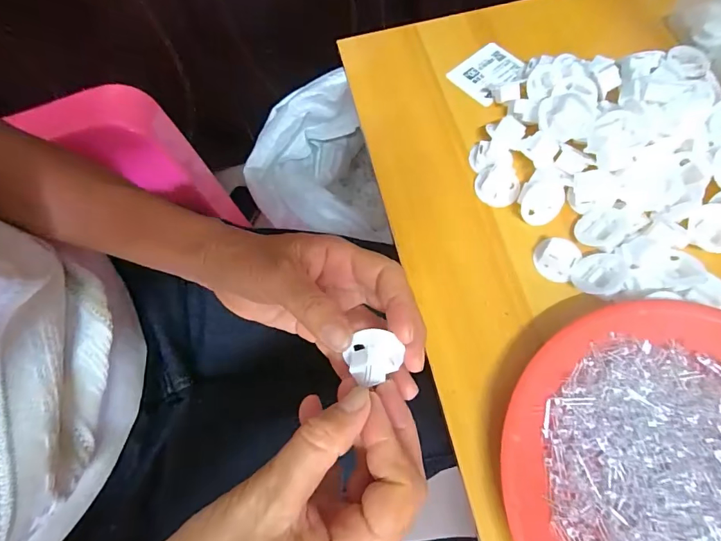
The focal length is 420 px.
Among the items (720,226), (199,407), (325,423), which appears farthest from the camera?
(199,407)

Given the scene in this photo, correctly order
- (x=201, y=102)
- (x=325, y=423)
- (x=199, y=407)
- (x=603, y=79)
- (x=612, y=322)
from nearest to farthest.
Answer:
1. (x=325, y=423)
2. (x=612, y=322)
3. (x=603, y=79)
4. (x=199, y=407)
5. (x=201, y=102)

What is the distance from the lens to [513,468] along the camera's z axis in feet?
0.73

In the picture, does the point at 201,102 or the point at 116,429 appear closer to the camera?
the point at 116,429

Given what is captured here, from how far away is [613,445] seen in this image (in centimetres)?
22.7

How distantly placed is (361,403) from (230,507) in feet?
0.21

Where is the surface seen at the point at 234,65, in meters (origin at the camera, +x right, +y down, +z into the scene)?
(-0.214, -0.351, 0.736)

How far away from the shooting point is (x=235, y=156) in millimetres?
836

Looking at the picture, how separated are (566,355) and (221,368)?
0.28m

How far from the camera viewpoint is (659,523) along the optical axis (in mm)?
211

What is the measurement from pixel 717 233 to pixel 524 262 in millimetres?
128

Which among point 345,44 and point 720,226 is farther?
point 345,44

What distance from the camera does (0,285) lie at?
23.2 cm

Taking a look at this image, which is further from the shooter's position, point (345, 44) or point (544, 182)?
point (345, 44)

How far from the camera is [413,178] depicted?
0.34 m

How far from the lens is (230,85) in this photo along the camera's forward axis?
0.76 meters

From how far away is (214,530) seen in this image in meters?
0.17

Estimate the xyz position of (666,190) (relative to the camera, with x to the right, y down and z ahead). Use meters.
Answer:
(0.210, -0.055, 0.281)

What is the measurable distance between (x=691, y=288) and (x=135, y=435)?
424 mm

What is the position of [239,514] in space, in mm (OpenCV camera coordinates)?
(-46, 94, 166)

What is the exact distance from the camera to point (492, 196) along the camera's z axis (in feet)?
1.03

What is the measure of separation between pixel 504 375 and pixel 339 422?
5.09 inches

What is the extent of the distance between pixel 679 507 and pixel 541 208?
192 mm
